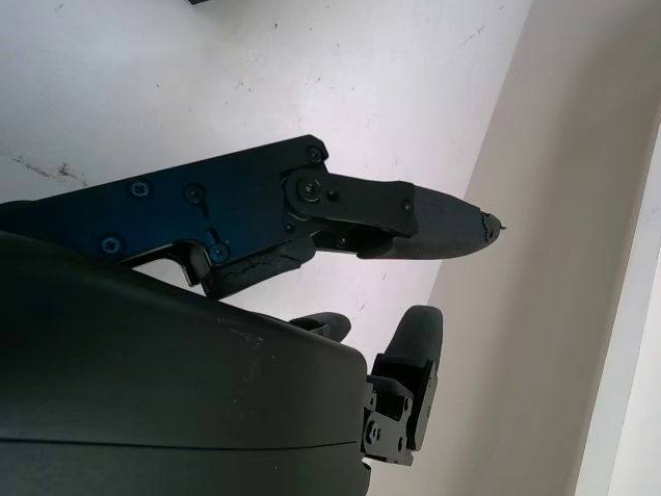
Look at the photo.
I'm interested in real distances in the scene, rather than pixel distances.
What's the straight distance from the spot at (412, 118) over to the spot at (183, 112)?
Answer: 26.4 cm
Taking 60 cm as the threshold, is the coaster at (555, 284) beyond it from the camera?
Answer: Can't see any coaster
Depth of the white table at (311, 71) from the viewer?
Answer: 28.6 cm
